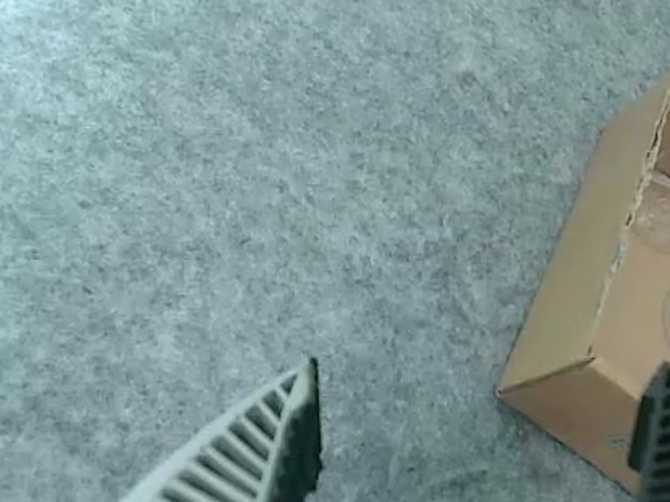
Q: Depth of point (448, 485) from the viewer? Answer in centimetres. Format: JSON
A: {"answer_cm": 23.2}
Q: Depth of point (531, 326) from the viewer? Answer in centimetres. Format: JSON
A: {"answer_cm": 25.9}
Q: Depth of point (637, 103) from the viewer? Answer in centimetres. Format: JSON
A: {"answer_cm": 31.5}
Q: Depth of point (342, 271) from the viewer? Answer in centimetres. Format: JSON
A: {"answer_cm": 24.6}
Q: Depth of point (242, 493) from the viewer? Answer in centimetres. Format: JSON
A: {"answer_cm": 9.8}
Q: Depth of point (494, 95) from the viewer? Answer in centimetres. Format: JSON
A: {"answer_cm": 30.2}
